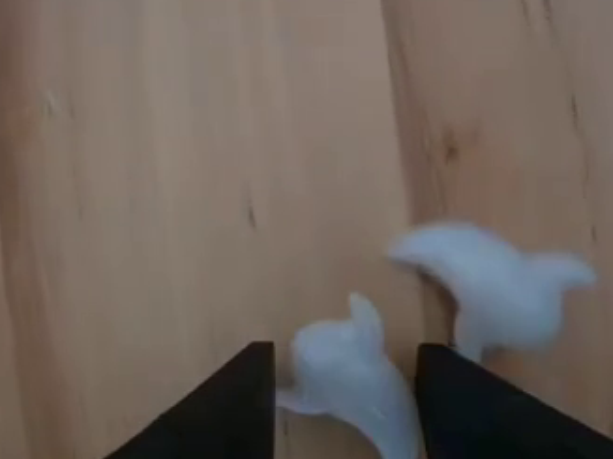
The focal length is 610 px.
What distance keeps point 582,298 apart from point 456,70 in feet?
0.162

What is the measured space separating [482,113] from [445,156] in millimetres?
11

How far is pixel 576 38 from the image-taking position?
0.392 ft

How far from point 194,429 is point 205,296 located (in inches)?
1.82

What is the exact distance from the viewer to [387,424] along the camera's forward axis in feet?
0.338

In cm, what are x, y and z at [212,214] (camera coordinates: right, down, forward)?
(-1.8, -0.3, 11.6)

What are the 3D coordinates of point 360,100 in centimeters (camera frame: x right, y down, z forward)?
(1.0, -2.5, 11.9)

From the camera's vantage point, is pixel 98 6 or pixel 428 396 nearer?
pixel 428 396

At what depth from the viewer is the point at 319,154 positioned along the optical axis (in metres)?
0.118

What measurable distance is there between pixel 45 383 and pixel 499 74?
10.5cm

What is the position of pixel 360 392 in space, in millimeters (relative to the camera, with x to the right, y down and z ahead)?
(9, 29, 105)

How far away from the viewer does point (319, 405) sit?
0.107 meters

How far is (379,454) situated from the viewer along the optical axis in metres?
0.107

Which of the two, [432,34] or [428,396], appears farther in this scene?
[432,34]

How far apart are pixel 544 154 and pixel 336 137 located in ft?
0.130

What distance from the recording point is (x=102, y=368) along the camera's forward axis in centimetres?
11.3

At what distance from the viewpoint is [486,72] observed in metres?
0.119

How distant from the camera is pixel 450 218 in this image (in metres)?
0.115

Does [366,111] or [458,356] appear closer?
[458,356]

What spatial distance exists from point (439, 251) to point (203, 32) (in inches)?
2.48

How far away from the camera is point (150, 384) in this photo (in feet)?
0.367
